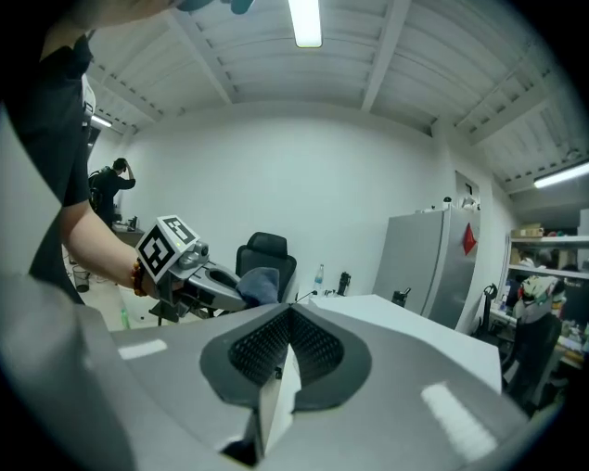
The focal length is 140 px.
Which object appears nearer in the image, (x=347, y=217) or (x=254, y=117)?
(x=347, y=217)

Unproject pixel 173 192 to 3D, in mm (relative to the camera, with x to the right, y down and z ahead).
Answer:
(-1527, -548, 1407)

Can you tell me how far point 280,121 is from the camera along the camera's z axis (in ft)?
4.196

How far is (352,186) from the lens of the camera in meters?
1.186

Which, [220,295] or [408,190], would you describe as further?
[408,190]

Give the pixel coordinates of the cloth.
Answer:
(261, 284)

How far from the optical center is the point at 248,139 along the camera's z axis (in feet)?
4.304

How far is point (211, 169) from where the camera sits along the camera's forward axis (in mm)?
1348

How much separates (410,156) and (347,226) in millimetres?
1085

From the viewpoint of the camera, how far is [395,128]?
3.737 feet

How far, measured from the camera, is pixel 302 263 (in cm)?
121.9

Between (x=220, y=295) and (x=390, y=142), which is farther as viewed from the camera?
(x=390, y=142)

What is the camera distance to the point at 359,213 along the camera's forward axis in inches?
46.27

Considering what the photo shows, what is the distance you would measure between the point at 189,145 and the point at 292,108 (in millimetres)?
1399

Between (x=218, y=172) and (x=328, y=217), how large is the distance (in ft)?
4.093

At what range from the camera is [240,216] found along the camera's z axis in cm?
129.2

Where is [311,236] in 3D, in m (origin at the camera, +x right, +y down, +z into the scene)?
(0.146, 0.012, 1.217)

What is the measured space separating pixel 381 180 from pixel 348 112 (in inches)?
34.29
